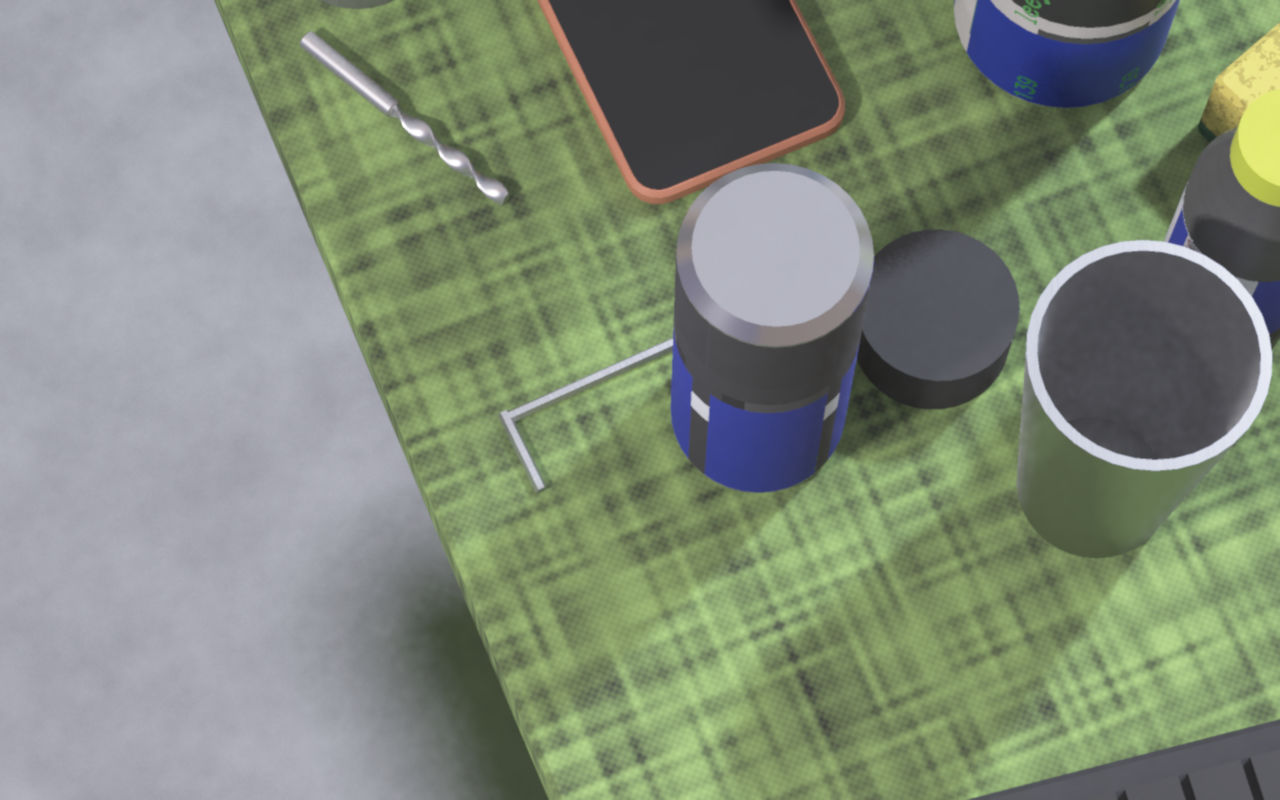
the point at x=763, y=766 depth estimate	96 cm
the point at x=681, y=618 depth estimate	98 cm
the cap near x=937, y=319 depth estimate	98 cm
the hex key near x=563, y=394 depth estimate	100 cm
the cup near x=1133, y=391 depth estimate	97 cm
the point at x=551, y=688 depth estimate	97 cm
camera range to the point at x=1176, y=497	92 cm
